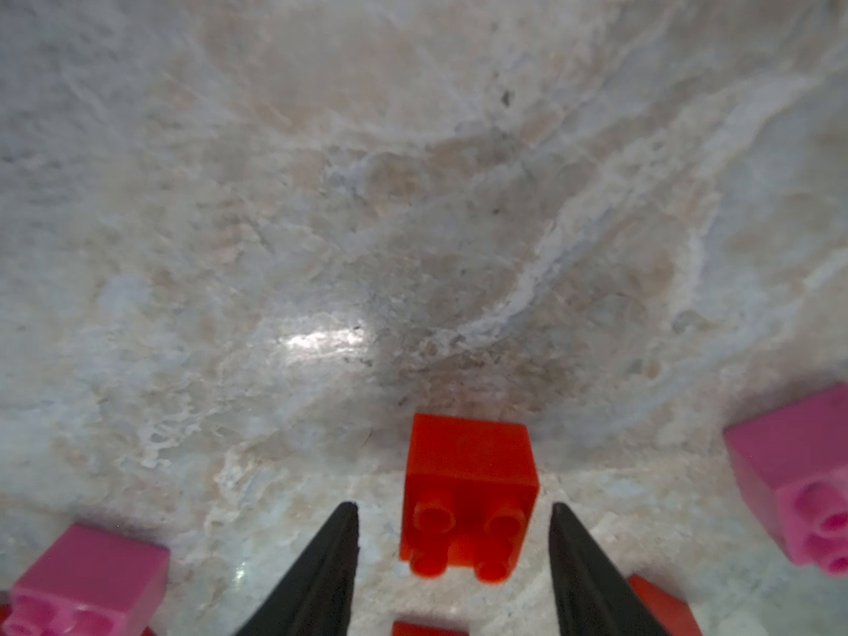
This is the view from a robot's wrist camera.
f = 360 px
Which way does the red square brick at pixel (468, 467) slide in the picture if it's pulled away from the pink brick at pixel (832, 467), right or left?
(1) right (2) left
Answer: (2) left
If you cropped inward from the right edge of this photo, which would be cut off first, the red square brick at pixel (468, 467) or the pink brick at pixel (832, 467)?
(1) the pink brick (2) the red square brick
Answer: (1) the pink brick
